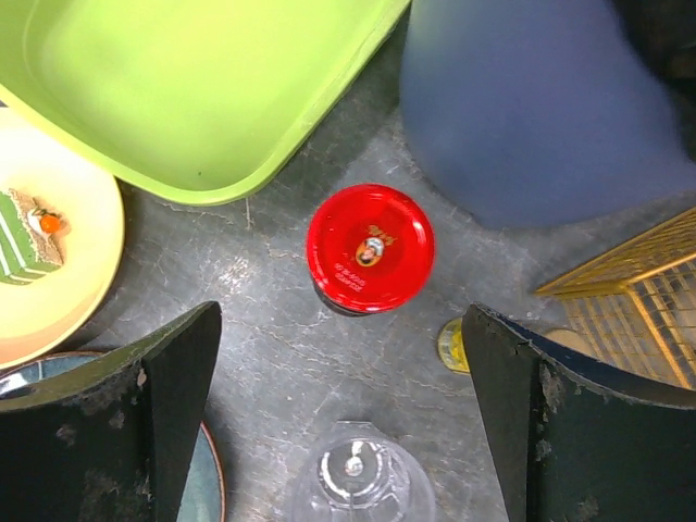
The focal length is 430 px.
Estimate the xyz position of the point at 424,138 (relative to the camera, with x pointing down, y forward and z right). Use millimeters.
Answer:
(-86, 299, 55)

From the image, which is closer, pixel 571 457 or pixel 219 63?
pixel 571 457

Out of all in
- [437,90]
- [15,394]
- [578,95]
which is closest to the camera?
[15,394]

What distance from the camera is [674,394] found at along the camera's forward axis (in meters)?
0.071

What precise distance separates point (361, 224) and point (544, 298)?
0.214 m

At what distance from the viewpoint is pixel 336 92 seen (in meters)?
0.284

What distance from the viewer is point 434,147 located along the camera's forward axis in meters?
0.290

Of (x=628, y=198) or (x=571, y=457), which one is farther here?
(x=628, y=198)

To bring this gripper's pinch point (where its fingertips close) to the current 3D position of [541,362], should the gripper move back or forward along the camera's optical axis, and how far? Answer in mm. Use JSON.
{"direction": "back", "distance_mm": 57}

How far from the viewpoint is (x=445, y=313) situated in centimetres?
34.6

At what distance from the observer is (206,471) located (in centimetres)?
29.7

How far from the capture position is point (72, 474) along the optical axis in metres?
0.068

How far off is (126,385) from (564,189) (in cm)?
22.2

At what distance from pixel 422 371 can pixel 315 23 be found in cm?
31.5

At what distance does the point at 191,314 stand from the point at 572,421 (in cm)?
10.5

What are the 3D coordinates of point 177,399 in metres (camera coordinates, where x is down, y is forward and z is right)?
(0.036, 0.111, -0.044)

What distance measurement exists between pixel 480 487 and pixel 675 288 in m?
0.211

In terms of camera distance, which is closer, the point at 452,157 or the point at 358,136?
the point at 452,157

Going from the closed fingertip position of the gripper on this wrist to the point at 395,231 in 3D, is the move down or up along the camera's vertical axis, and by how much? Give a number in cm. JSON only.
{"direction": "up", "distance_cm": 3.4}

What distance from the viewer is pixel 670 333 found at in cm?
31.8

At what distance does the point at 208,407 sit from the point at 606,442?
1.011ft

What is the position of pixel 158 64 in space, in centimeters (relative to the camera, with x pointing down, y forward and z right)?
(-17.0, 36.5, -16.3)

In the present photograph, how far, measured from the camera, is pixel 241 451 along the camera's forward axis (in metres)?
0.322

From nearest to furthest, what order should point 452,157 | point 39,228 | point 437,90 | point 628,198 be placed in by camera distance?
point 628,198 < point 437,90 < point 452,157 < point 39,228

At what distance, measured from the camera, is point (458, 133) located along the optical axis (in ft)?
0.811

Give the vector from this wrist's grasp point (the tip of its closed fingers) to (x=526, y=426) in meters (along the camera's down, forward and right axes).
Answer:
(0.020, -0.051, 0.045)

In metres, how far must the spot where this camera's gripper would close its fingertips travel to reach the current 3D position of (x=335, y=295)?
0.060
